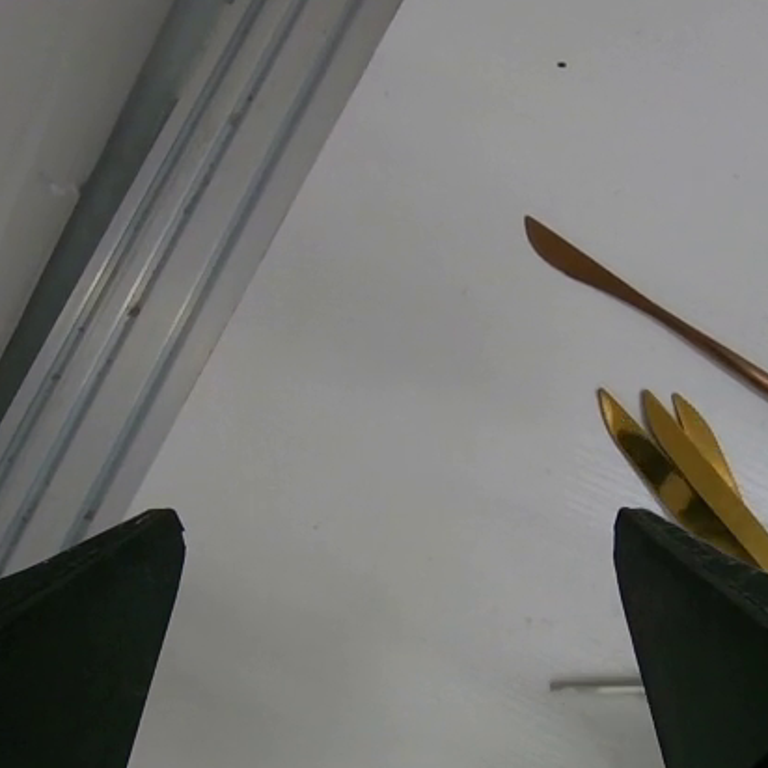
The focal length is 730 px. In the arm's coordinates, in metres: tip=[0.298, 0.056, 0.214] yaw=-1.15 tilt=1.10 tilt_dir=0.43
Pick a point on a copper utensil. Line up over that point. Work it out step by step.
Copper utensil: at (562, 256)
Spot straight below the gripper: (413, 567)
Gap right in the picture ≈ 0.077 m
Gap up in the picture ≈ 0.156 m
Picture right, in the arm's axes = (cos(yaw), sin(yaw)) = (cos(-1.15), sin(-1.15)) = (0.408, -0.913)
Picture up, in the arm's axes = (-sin(yaw), cos(yaw)) = (0.913, 0.408)
Move = gap right × picture right + gap up × picture up = 0.077 × (0.408, -0.913) + 0.156 × (0.913, 0.408) = (0.174, -0.007) m
Goal = tip + move = (0.298, 0.056) + (0.174, -0.007) = (0.472, 0.049) m
Distance to move = √(0.174² + (-0.007)²) = 0.174 m
Lined up already (within 0.02 m)? 0.174 ≥ 0.02, so no
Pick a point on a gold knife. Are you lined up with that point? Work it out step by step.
Gold knife: at (737, 519)
Spot straight below the gripper: (413, 567)
Gap right in the picture ≈ 0.153 m
Gap up in the picture ≈ 0.021 m
Picture right, in the arm's axes = (cos(yaw), sin(yaw)) = (cos(-1.15), sin(-1.15)) = (0.408, -0.913)
Picture up, in the arm's axes = (-sin(yaw), cos(yaw)) = (0.913, 0.408)
Move = gap right × picture right + gap up × picture up = 0.153 × (0.408, -0.913) + 0.021 × (0.913, 0.408) = (0.082, -0.131) m
Goal = tip + move = (0.298, 0.056) + (0.082, -0.131) = (0.380, -0.075) m
Distance to move = √(0.082² + (-0.131)²) = 0.155 m
Lined up (within 0.02 m)? 0.155 ≥ 0.02, so no
